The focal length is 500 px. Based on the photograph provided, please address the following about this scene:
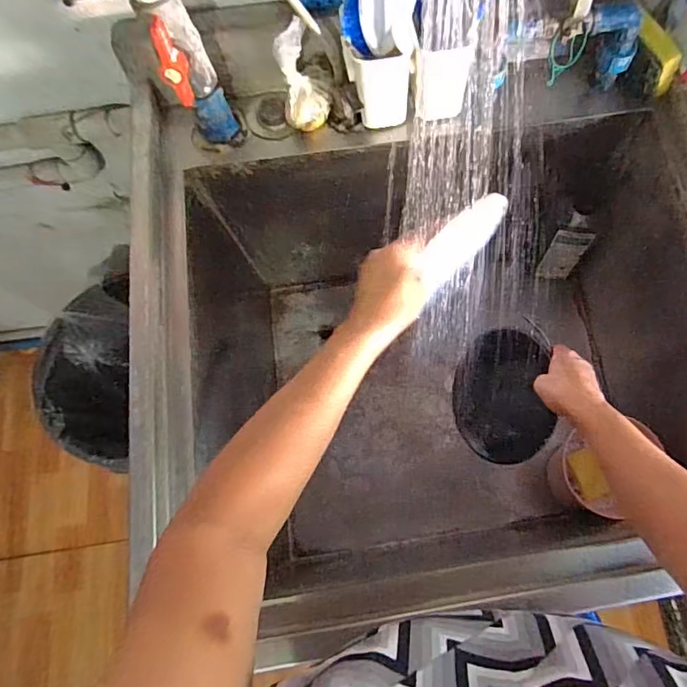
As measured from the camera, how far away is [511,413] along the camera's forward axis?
2.084ft

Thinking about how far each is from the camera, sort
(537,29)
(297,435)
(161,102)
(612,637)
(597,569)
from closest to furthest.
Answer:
(612,637) < (297,435) < (597,569) < (537,29) < (161,102)

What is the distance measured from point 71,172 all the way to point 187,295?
0.48 m

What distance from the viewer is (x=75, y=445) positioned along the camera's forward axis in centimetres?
98.3

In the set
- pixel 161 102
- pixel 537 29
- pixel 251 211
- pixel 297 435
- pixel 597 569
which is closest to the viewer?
pixel 297 435

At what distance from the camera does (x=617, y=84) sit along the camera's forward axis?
0.63 meters

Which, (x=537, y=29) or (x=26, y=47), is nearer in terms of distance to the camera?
(x=537, y=29)

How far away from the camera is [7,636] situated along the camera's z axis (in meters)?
1.48

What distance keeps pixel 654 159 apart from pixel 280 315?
2.329 feet

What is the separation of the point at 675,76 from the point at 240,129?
22.12 inches

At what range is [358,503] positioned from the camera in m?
0.93

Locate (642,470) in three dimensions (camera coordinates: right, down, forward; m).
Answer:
(0.274, 0.117, 0.415)

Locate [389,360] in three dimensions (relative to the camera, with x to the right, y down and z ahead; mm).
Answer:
(97, 34, 951)

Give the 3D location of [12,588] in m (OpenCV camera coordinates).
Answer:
(-0.875, 0.670, 1.497)

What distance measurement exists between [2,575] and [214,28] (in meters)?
1.52

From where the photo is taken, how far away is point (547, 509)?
2.838 feet

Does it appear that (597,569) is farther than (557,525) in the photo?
No

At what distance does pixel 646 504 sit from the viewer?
40.4cm

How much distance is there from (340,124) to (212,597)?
56.4cm

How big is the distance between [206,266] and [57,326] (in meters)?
0.48

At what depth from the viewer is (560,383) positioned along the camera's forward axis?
0.52m

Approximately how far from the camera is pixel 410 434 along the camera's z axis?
940 mm

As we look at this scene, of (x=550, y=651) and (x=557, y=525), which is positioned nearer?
(x=550, y=651)
